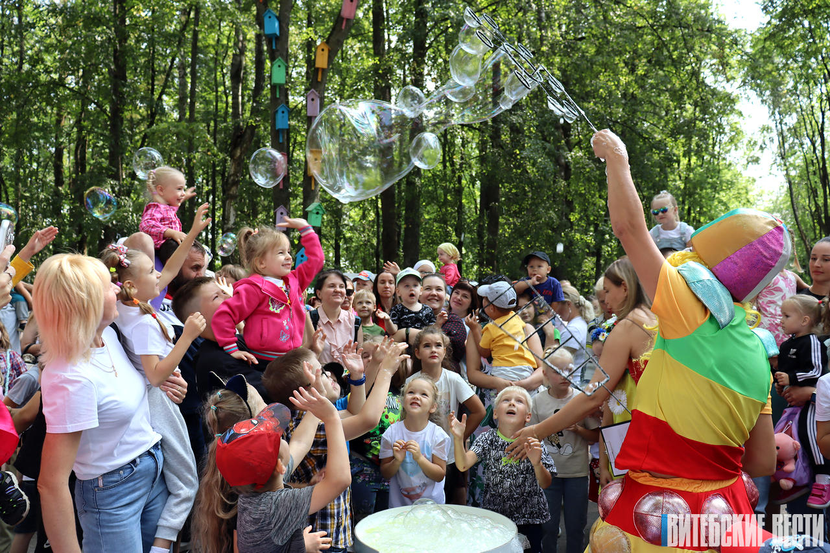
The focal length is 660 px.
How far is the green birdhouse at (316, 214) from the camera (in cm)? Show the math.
Edges: (315, 201), (315, 227)
Actual size ≈ 36.4 cm
Size in pixels = 227 - 201 = 26 px
Distance = focal length × actual size / size in pixels = 660 × 36.4 / 26 = 924.0 cm
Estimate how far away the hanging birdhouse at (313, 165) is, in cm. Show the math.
Edges: (315, 148), (315, 178)
Actual size ≈ 24.9 cm
Size in pixels = 178 - 148 = 30 px
Distance = focal length × actual size / size in pixels = 660 × 24.9 / 30 = 547.8 cm
